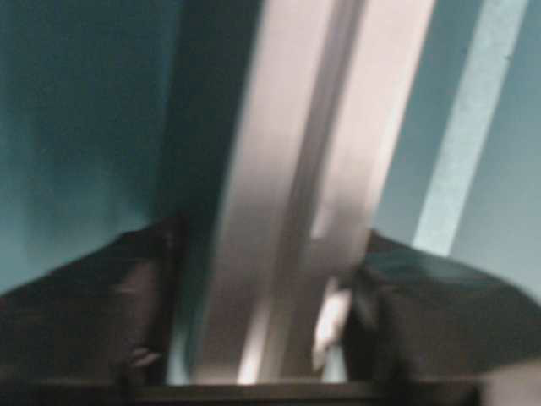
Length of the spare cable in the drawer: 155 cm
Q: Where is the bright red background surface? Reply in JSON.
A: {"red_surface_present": false, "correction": "the background surface is teal, not red"}
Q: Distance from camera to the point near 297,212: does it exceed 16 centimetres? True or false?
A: False
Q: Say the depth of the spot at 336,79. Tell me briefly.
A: It's roughly 10.4 centimetres from the lens.
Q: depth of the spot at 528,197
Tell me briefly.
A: Maybe 15.0 centimetres.
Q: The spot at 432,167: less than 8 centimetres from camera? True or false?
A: False
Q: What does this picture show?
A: A blurry close-up of a long, shiny metallic strip running between dark gripper fingers, with a teal surface behind it.
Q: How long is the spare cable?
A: 155 cm
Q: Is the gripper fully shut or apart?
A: Apart
